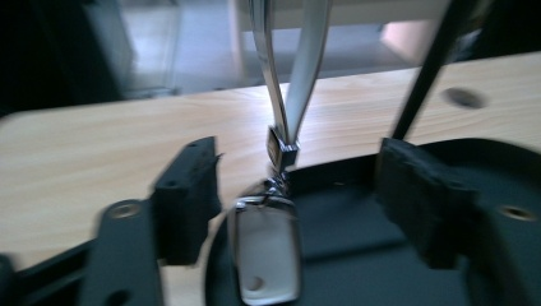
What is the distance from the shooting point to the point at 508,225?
6.1 centimetres

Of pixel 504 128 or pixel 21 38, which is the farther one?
pixel 21 38

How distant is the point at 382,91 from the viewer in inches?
14.20

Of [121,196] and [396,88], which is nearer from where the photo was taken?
[121,196]

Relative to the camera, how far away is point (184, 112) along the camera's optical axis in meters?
0.32

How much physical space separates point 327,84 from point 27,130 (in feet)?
1.15

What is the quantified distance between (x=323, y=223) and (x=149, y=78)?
1.76 metres

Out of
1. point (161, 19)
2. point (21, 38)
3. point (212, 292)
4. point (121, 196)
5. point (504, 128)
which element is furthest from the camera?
point (161, 19)

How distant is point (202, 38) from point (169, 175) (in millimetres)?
2330

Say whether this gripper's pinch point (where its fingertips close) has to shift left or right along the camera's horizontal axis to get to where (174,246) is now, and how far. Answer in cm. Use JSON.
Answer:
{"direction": "left", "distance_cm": 3.6}

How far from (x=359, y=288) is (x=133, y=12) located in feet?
10.16

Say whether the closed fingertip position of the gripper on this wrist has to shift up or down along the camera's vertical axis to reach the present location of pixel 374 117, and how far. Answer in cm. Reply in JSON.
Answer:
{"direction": "up", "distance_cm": 4.8}

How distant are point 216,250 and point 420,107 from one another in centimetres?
16.3

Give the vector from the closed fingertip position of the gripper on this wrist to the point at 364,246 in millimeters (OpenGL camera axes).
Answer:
(59, -61, -88)

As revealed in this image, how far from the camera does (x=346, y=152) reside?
0.900ft

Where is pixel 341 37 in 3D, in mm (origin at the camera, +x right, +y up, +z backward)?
(558, 916, -2183)

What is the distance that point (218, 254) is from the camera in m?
0.19

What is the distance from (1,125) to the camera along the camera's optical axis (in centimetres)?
30.3

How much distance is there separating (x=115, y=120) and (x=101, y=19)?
3.961ft

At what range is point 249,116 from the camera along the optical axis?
0.32 metres

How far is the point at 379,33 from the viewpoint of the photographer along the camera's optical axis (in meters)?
2.25

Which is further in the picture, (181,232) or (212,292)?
(212,292)

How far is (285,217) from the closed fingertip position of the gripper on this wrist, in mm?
42

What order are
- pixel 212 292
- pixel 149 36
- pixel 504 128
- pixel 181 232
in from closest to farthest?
1. pixel 181 232
2. pixel 212 292
3. pixel 504 128
4. pixel 149 36

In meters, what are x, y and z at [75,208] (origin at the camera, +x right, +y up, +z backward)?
(-0.160, -0.045, -0.226)

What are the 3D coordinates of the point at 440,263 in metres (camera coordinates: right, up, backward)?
(0.048, -0.031, -0.078)

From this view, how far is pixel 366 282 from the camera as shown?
0.18 metres
